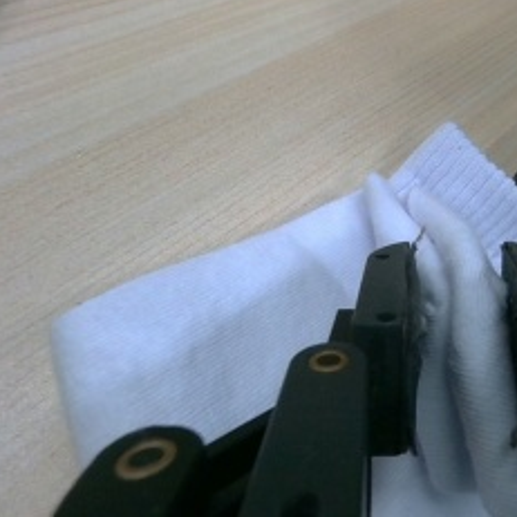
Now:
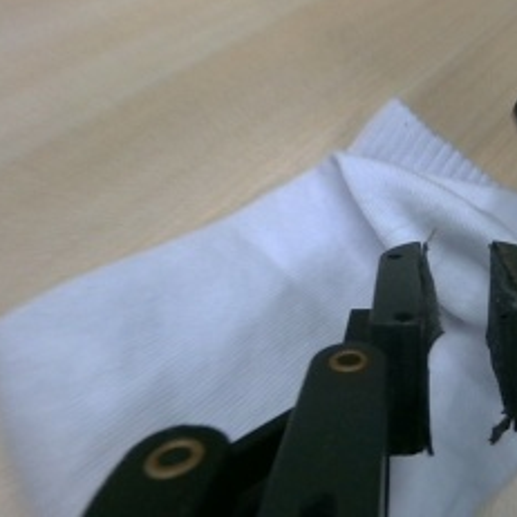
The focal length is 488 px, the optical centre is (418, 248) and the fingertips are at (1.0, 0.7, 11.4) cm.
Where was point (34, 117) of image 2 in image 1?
[101, 109]
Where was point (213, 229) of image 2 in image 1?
[270, 235]
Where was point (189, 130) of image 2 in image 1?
[246, 134]
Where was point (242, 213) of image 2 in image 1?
[297, 222]
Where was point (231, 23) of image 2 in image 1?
[294, 32]
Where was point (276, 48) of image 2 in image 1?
[335, 59]
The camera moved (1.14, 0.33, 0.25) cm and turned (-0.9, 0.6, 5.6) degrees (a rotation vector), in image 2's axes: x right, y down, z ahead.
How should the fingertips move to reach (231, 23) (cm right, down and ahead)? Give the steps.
Match in image 1: (294, 32)
Lens distortion: small
Corrected for the turn = (294, 32) rotated by (0.9, -0.6, -5.6) degrees = (267, 36)
Disparity in x = 267 - 231 = 36 px
Pixels from centre = 267 - 418 = -151 px
Depth = (focal length * move right - pixels from centre * move ahead) / disparity = (488 * 1.14 - (-151) * 0.25) / 36 = (556.32 - (-37.75)) / 36 = 594.07 / 36 = 16.5 cm
Right of the camera = (x - centre x) * depth / focal length = (231 - 418) * 16.5 / 488 = -6.3 cm
Down from the camera = (y - centre y) * depth / focal length = (23 - 248) * 16.5 / 488 = -7.6 cm
From the fingertips = (right, down, depth) - fingertips = (-6.3, -7.6, 16.5) - (1.0, 0.7, 11.4) = (-7.3, -8.3, 5.1) cm
Would closing now pinch that exact spot? no
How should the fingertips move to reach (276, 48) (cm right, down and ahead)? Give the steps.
Match in image 1: (335, 59)
Lens distortion: small
Corrected for the turn = (335, 59) rotated by (0.9, -0.6, -5.6) degrees = (311, 59)
Disparity in x = 311 - 276 = 35 px
Pixels from centre = 311 - 418 = -107 px
Depth = (focal length * move right - pixels from centre * move ahead) / disparity = (488 * 1.14 - (-107) * 0.25) / 35 = (556.32 - (-26.75)) / 35 = 583.07 / 35 = 16.7 cm
Right of the camera = (x - centre x) * depth / focal length = (276 - 418) * 16.7 / 488 = -4.9 cm
Down from the camera = (y - centre y) * depth / focal length = (48 - 248) * 16.7 / 488 = -6.8 cm
From the fingertips = (right, down, depth) - fingertips = (-4.9, -6.8, 16.7) - (1.0, 0.7, 11.4) = (-5.9, -7.5, 5.3) cm
Would closing now pinch that exact spot? no
